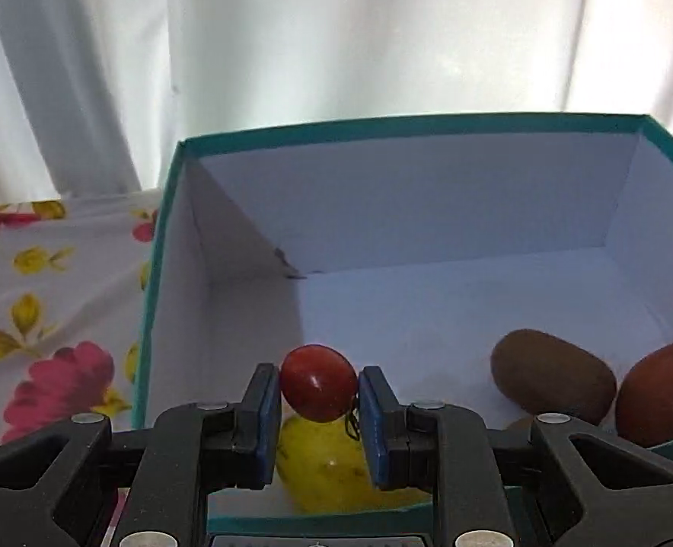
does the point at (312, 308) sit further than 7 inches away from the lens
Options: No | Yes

Yes

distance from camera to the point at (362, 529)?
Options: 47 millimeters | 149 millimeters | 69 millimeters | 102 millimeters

149 millimeters

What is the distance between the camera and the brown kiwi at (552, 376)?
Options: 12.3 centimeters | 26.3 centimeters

26.3 centimeters

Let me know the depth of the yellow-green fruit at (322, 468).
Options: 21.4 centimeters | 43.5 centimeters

21.4 centimeters

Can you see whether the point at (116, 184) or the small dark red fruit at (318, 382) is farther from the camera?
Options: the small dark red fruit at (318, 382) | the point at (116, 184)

the point at (116, 184)

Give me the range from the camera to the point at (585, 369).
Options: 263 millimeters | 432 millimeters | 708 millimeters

263 millimeters

